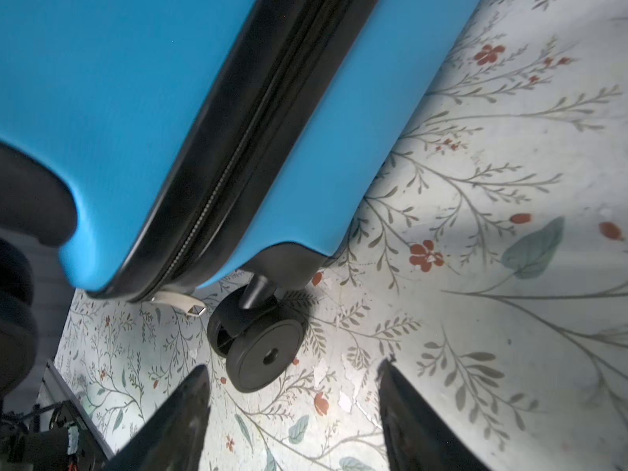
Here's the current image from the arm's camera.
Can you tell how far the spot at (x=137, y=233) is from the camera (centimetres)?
8.2 cm

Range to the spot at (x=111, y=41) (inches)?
2.4 in

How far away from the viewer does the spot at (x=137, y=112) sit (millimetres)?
68 mm

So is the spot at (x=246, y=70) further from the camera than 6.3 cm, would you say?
yes

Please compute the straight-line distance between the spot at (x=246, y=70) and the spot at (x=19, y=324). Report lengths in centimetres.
11.7 cm

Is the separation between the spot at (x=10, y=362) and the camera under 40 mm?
no

